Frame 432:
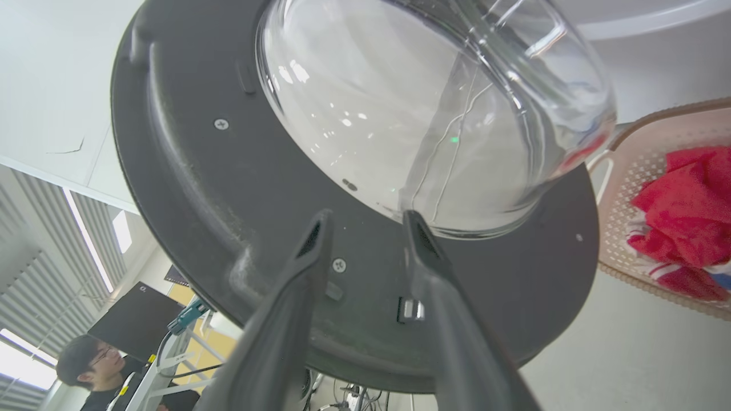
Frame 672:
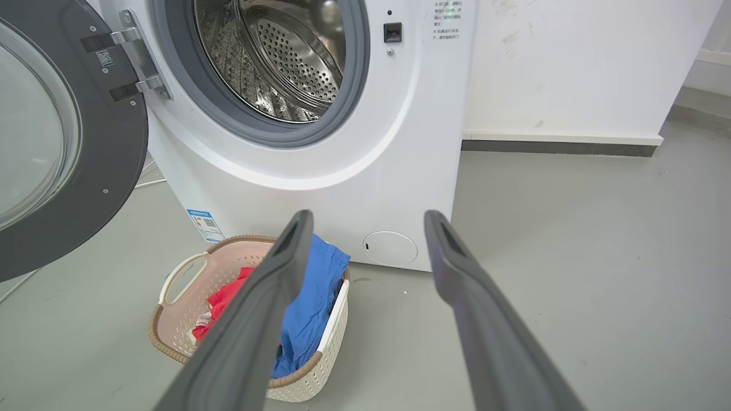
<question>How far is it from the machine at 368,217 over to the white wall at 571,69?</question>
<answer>Around 76.2 cm.</answer>
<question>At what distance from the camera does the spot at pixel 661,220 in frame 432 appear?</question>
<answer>Around 34.5 cm.</answer>
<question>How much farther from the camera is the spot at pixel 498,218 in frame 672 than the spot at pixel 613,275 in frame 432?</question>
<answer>29.7 cm.</answer>
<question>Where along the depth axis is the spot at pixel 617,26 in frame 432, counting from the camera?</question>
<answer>Around 34.0 cm.</answer>
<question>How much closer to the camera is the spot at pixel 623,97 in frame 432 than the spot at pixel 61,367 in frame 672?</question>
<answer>7.5 cm.</answer>
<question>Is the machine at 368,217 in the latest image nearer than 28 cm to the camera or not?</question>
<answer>No.</answer>
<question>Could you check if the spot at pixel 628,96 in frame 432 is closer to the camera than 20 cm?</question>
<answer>No.</answer>
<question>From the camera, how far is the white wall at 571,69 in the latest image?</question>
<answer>Around 79.3 cm.</answer>
